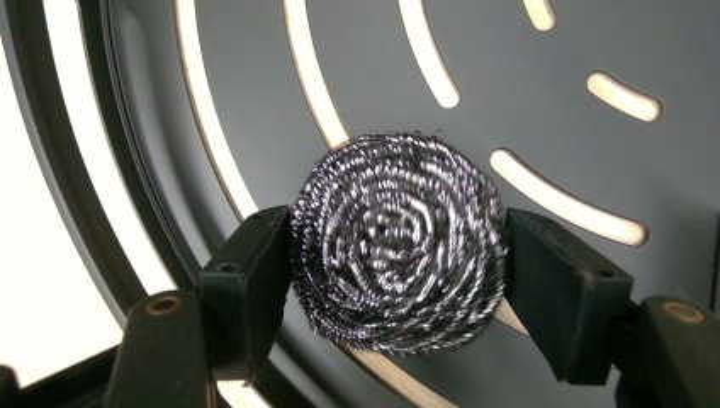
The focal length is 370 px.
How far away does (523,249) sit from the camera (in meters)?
0.08

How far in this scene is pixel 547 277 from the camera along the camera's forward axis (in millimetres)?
74

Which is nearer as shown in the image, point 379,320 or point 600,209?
point 379,320

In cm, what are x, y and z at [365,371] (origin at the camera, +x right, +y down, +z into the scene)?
(0.2, 5.9, 13.0)

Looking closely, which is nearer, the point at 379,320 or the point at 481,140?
the point at 379,320

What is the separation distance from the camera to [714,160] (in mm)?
120

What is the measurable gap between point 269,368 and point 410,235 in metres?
0.08

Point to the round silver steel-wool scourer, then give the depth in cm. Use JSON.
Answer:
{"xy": [396, 250], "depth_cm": 7.7}

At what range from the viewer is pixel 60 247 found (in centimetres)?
13.9

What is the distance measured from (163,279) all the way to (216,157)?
48 millimetres

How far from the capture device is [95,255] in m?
0.10

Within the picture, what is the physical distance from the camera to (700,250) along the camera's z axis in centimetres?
12.1

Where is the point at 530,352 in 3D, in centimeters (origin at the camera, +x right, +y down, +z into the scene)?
(5.8, 5.1, 12.5)

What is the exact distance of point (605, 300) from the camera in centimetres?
6.3

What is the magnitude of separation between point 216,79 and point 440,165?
0.310ft

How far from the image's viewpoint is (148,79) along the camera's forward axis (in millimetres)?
134

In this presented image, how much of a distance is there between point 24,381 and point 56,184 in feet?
0.32

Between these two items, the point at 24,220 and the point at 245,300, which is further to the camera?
the point at 24,220
